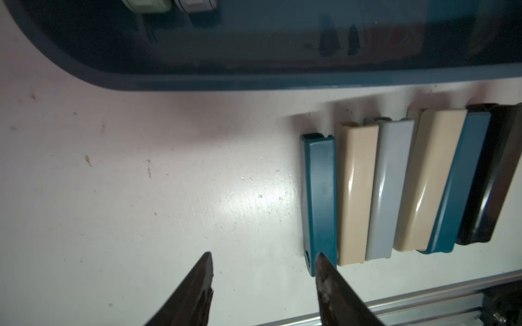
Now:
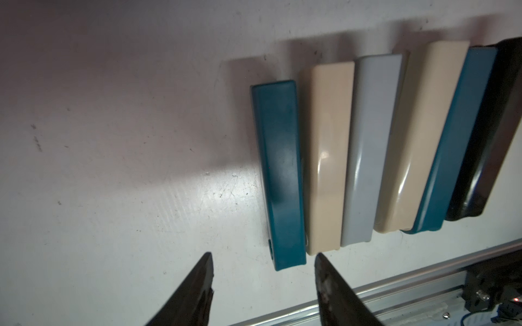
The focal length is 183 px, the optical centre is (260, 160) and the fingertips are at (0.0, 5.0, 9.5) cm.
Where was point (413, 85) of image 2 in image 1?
[424, 138]
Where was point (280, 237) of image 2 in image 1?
[317, 249]
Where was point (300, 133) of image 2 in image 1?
[337, 174]
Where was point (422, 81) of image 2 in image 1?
[431, 136]
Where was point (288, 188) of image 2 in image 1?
[325, 211]
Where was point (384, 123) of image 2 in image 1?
[401, 167]
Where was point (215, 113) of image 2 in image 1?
[270, 153]
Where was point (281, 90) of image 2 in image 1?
[324, 144]
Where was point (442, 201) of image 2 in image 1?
[452, 226]
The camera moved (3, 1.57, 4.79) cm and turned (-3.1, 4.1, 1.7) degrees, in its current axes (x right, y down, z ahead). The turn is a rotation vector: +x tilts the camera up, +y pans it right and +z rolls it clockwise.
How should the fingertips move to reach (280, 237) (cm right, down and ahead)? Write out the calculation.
In image 1: (317, 249)
Lens distortion: small
Corrected for the turn = (317, 249) rotated by (3.1, -4.1, -1.7) degrees = (304, 234)
Shift in x = 304 - 280 = 24 px
Pixels from centre = 304 - 260 = 44 px
Depth = (focal length * move right - pixels from centre * move ahead) / shift = (183 * 3 - 44 * 4.79) / 24 = (549 - 210.76) / 24 = 338.24 / 24 = 14.1 cm
Right of the camera ≈ 1.5 cm
Down from the camera ≈ 5.5 cm
From the fingertips = (right, down, depth) - fingertips = (1.5, 5.5, 14.1) - (0.0, 5.0, 9.5) = (1.5, 0.5, 4.6) cm
Is that point where the fingertips would close? no
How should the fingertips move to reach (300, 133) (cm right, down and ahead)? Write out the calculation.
In image 1: (337, 174)
Lens distortion: small, but non-square pixels can throw off triangulation
Depth ≈ 12.6 cm
Right of the camera ≈ 2.8 cm
Down from the camera ≈ -1.7 cm
From the fingertips = (right, down, depth) - fingertips = (2.8, -1.7, 12.6) - (0.0, 5.0, 9.5) = (2.8, -6.7, 3.1) cm
Is that point where the fingertips would close? no
